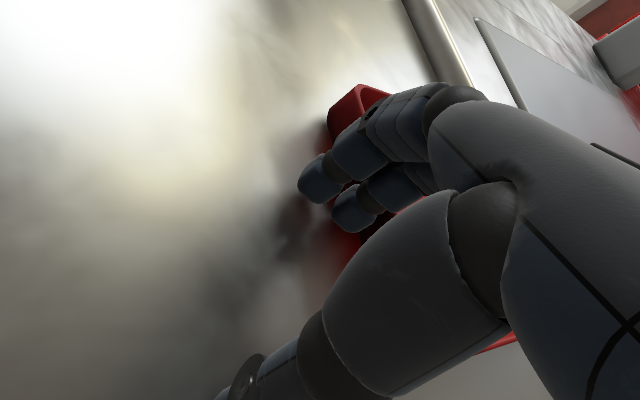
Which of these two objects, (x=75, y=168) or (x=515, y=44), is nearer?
(x=75, y=168)

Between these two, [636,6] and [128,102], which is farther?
[636,6]

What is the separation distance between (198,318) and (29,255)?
49 mm

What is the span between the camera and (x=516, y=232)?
0.064m

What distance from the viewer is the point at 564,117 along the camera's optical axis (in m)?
0.450

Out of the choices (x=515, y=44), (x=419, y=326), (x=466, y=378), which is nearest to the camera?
(x=419, y=326)

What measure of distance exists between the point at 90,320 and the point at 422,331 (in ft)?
0.294

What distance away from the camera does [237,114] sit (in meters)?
0.186

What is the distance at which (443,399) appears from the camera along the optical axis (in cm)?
19.2

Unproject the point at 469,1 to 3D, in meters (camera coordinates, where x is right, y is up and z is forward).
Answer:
(0.143, 0.189, 0.424)

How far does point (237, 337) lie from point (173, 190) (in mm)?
53

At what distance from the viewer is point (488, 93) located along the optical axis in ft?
1.128

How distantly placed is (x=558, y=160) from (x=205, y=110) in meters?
0.138

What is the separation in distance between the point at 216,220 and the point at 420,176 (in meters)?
0.072

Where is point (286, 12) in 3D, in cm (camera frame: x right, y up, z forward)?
(-1.8, 10.3, 24.4)

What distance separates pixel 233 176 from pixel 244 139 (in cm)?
2.0

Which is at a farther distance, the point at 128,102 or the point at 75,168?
the point at 128,102

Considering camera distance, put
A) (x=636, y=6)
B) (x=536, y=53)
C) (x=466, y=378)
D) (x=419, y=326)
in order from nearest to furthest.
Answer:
(x=419, y=326) < (x=466, y=378) < (x=536, y=53) < (x=636, y=6)

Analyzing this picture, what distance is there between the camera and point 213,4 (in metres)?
0.206

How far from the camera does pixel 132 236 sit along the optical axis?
5.29 inches

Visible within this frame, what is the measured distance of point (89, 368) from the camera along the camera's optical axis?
0.112 meters

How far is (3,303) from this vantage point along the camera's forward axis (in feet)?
0.350

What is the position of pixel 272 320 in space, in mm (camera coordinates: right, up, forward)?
(-16, -42, 154)
